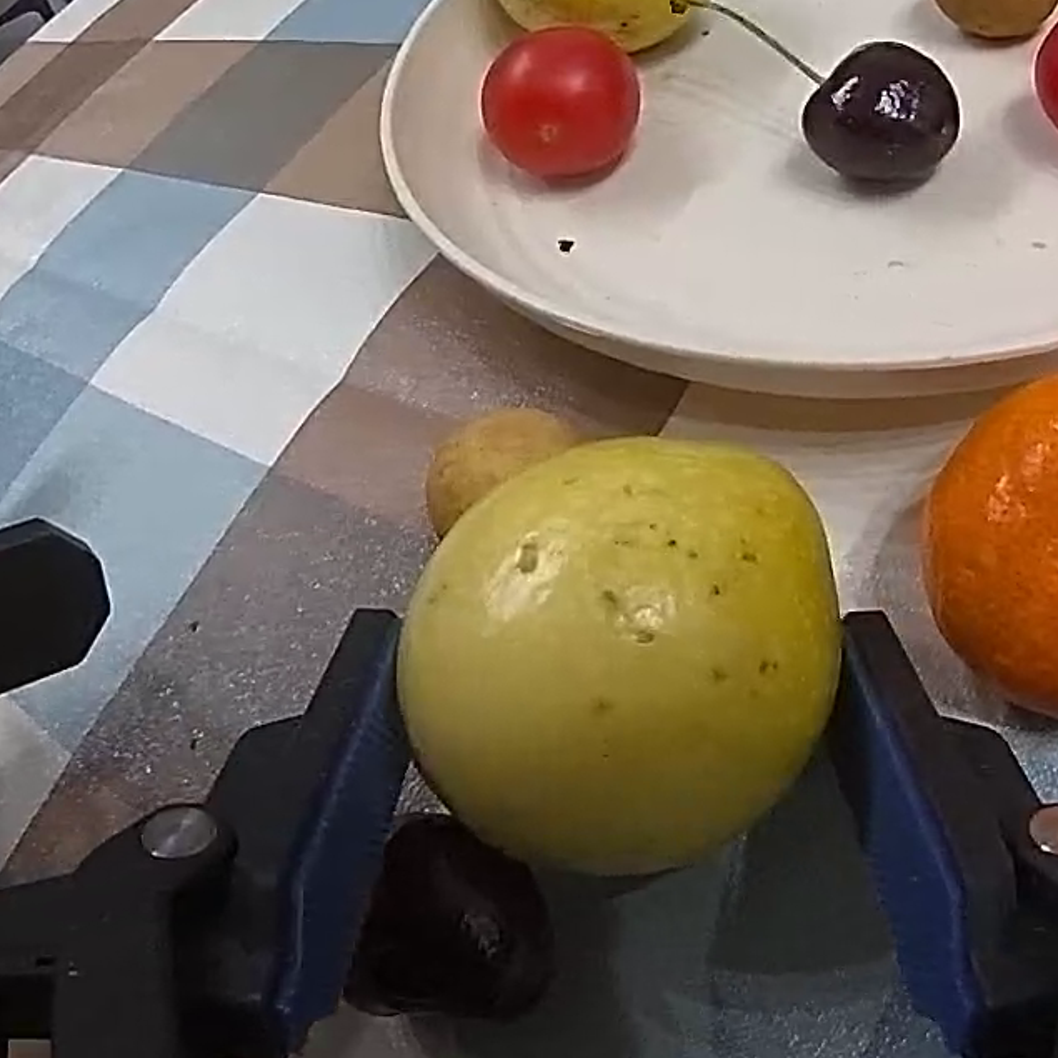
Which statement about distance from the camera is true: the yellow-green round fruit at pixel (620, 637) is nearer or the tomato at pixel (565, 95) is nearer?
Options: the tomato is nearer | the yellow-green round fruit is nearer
the yellow-green round fruit is nearer
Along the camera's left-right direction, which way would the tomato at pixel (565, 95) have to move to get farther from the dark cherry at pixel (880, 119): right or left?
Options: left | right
left
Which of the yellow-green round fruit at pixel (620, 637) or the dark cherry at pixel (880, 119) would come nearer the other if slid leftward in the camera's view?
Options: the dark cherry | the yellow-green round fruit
the dark cherry
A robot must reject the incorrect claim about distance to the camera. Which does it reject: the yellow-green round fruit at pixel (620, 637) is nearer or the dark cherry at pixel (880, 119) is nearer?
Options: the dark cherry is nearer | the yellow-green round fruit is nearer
the dark cherry is nearer
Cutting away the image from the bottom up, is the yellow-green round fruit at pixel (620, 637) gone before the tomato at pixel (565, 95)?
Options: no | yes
yes
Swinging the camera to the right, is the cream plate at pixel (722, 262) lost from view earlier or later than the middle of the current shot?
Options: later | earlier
later
